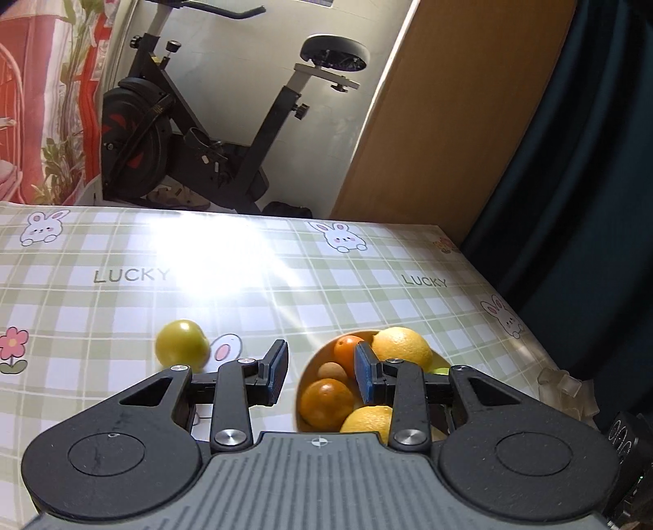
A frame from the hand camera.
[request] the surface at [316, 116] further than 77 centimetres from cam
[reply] Yes
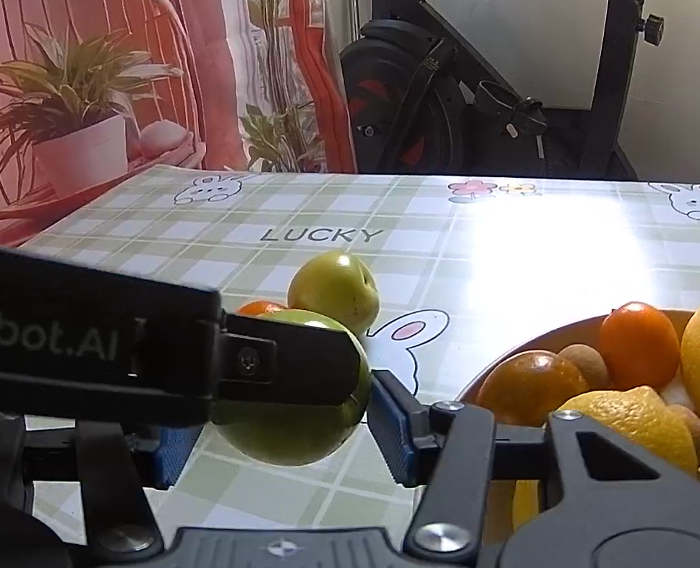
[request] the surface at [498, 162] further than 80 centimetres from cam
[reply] Yes
